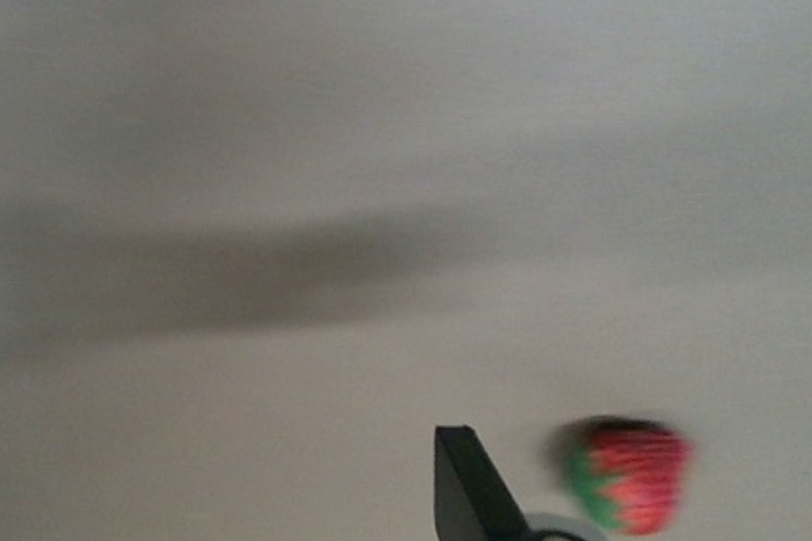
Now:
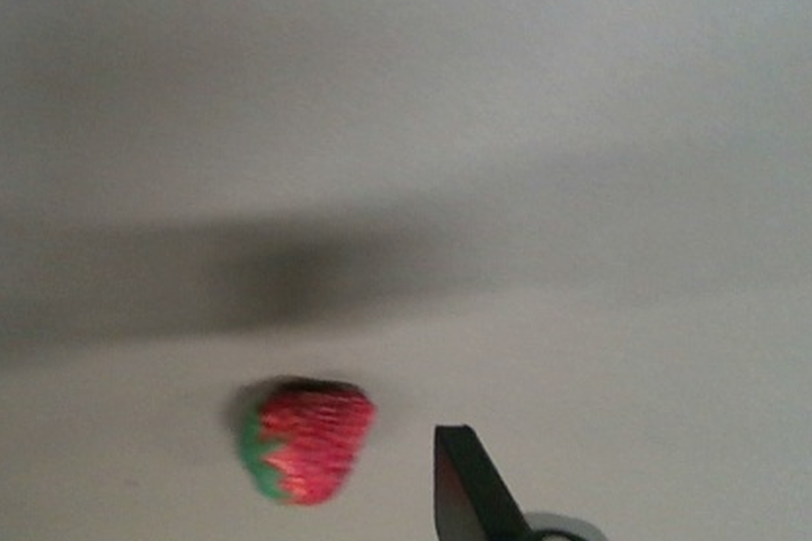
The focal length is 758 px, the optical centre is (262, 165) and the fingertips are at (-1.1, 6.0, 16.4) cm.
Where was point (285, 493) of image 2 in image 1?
[622, 523]
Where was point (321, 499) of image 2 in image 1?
[652, 529]
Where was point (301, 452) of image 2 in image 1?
[637, 486]
